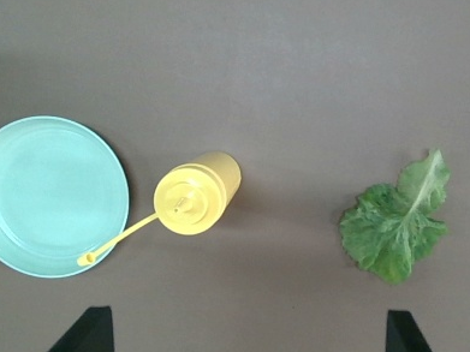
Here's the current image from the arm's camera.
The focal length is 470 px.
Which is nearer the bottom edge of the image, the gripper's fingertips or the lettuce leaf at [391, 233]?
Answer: The gripper's fingertips are nearer the bottom of the image than the lettuce leaf at [391, 233].
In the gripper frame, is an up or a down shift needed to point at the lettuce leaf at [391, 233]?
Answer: Move down.
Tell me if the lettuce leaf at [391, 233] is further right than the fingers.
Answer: Yes.
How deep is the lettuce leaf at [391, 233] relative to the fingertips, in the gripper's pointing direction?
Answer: It's 39.6 centimeters.
